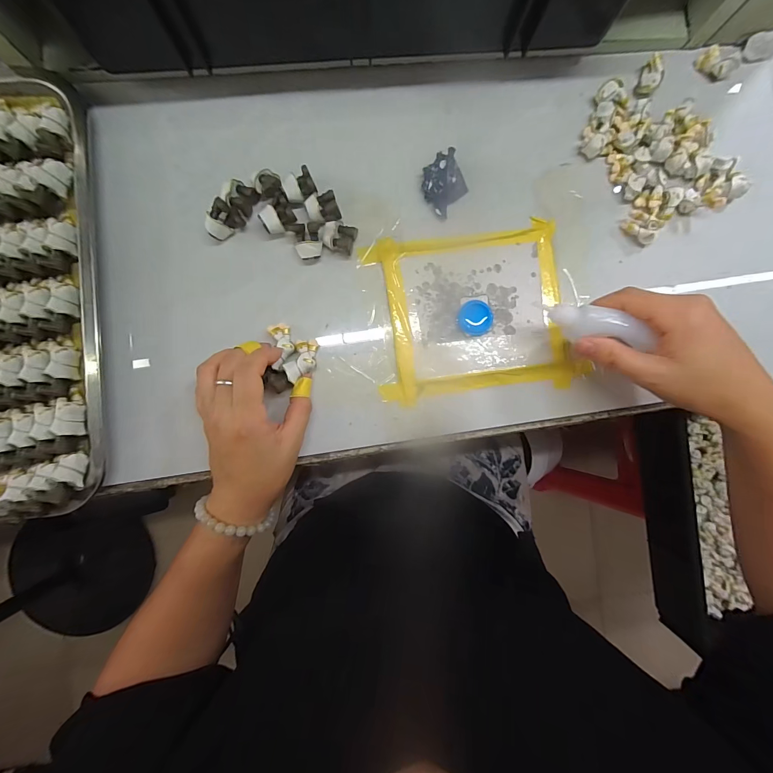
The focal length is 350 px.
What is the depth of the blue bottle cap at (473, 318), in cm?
30.4
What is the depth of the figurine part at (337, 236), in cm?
29.7
